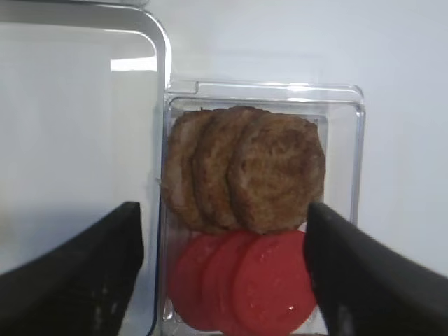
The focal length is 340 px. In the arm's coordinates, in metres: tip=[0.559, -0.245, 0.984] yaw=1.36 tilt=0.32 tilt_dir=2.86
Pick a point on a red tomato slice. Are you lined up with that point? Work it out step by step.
Red tomato slice: pixel (274, 300)
Spot straight below the gripper: (220, 188)
Error right in the picture ≈ 0.042 m
Error up in the picture ≈ -0.092 m
Picture right, in the arm's axes = (cos(yaw), sin(yaw)) = (cos(1.36), sin(1.36)) = (0.209, 0.978)
Picture up, in the arm's axes = (-sin(yaw), cos(yaw)) = (-0.978, 0.209)
Move = error right * picture right + error up * picture up = 0.042 * (0.209, 0.978) + (-0.092) * (-0.978, 0.209) = (0.099, 0.022) m
Goal = tip + move = (0.559, -0.245) + (0.099, 0.022) = (0.658, -0.223) m
Distance to move = sqrt(0.099^2 + 0.022^2) = 0.101 m
Lined up (within 0.02 m)? 0.101 >= 0.02, so no
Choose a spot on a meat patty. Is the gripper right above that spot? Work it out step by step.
Meat patty: pixel (276, 175)
Spot straight below the gripper: (220, 188)
Error right in the picture ≈ 0.039 m
Error up in the picture ≈ 0.006 m
Picture right, in the arm's axes = (cos(yaw), sin(yaw)) = (cos(1.36), sin(1.36)) = (0.209, 0.978)
Picture up, in the arm's axes = (-sin(yaw), cos(yaw)) = (-0.978, 0.209)
Move = error right * picture right + error up * picture up = 0.039 * (0.209, 0.978) + 0.006 * (-0.978, 0.209) = (0.002, 0.039) m
Goal = tip + move = (0.559, -0.245) + (0.002, 0.039) = (0.561, -0.206) m
Distance to move = sqrt(0.002^2 + 0.039^2) = 0.039 m
Lined up (within 0.02 m)? 0.039 >= 0.02, so no
